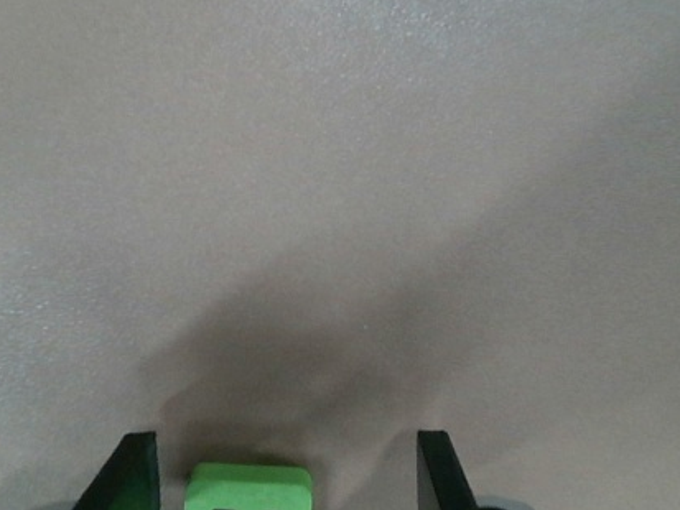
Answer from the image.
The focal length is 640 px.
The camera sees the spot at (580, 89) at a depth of 6 inches.
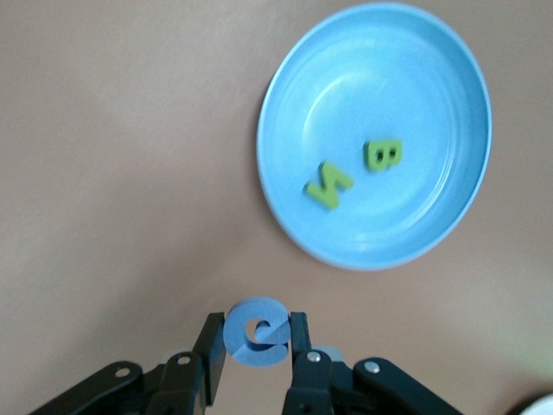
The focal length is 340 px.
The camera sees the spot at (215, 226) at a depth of 10 inches.
